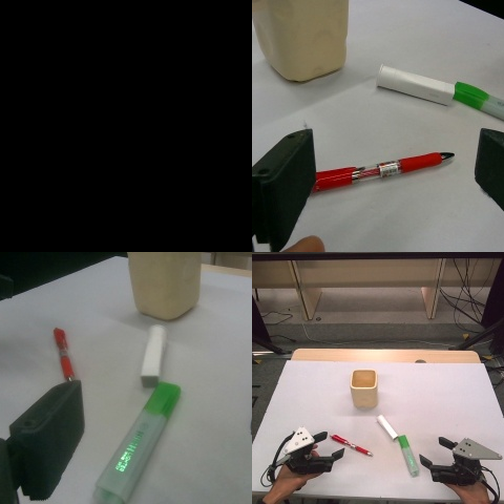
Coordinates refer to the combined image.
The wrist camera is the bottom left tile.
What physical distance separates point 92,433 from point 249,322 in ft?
0.843

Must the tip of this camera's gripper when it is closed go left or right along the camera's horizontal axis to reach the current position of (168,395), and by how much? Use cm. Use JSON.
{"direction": "right", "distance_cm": 2.1}

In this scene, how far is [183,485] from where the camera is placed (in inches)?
6.44

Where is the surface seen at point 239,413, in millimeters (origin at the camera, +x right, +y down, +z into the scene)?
(104, 32, 200)

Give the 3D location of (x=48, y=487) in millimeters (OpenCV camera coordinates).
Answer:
(-24, 34, 73)

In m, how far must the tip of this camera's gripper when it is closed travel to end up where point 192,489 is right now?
0.094

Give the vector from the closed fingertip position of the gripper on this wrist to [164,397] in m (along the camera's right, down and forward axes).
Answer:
(0.017, 0.012, 0.099)

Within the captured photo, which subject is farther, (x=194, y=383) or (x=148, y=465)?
(x=194, y=383)

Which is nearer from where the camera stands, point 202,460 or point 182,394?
point 202,460

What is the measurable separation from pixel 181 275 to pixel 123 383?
0.543ft

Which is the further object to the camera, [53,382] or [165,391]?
[53,382]

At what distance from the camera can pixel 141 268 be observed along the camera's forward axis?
311mm

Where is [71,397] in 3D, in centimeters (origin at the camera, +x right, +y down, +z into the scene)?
(-2.0, 0.7, 8.7)

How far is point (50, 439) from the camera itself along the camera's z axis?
0.072 meters

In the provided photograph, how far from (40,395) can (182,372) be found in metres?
0.160

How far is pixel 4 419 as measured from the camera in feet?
0.801

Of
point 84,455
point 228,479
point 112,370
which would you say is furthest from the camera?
point 112,370

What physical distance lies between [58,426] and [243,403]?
0.186m

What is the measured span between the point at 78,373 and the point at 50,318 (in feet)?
0.566

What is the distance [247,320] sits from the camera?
309mm

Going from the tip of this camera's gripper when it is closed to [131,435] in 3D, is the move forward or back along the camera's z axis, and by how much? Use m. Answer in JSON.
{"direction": "forward", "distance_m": 0.075}

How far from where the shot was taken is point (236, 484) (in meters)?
0.156

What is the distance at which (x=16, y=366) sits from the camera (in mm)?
311

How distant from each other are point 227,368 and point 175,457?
0.123 meters

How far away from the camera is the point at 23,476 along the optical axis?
70 mm

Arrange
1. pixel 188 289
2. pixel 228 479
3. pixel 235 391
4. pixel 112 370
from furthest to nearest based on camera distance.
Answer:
pixel 188 289 > pixel 112 370 > pixel 235 391 > pixel 228 479

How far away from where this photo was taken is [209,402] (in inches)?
8.44
